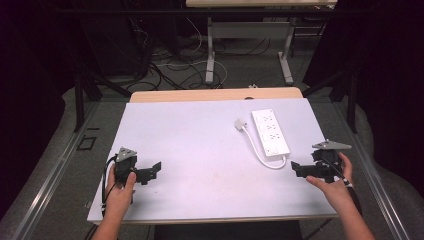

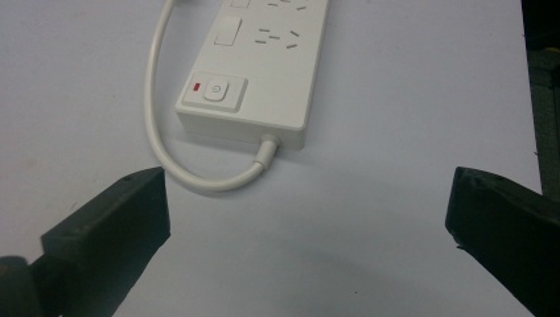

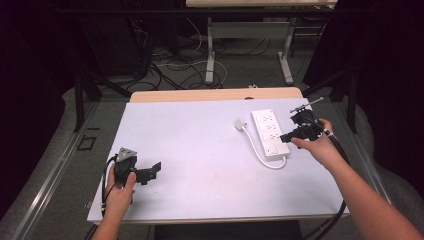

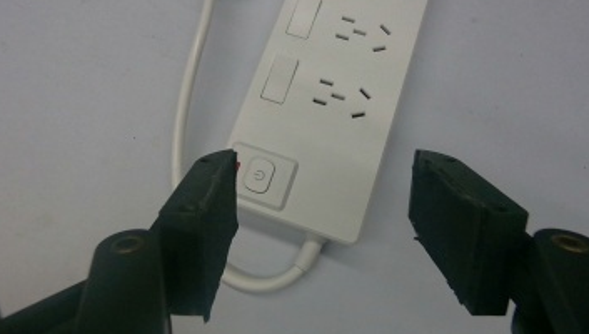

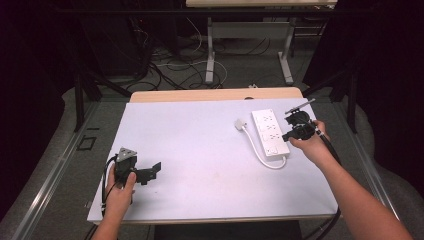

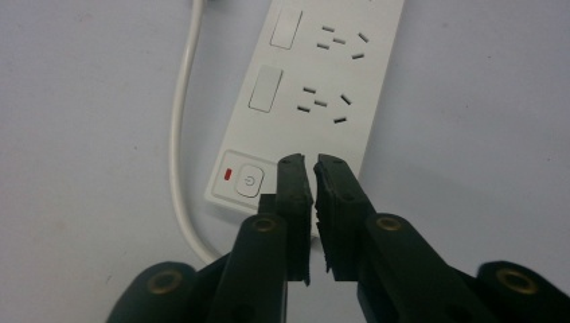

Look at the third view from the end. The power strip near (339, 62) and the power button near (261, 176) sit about 8 cm from each other.
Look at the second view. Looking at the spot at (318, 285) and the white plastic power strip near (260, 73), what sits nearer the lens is the spot at (318, 285).
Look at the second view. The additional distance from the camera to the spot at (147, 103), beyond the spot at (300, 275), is 4 cm.
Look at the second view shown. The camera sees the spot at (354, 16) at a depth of 26 cm.
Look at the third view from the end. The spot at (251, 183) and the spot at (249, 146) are 2 cm apart.
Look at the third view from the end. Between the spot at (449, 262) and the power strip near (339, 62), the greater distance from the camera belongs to the power strip near (339, 62).
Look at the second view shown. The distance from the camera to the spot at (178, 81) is 23 cm.
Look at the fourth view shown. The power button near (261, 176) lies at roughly 20 cm from the camera.
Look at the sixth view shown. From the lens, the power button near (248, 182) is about 17 cm away.
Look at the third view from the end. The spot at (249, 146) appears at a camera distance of 20 cm.
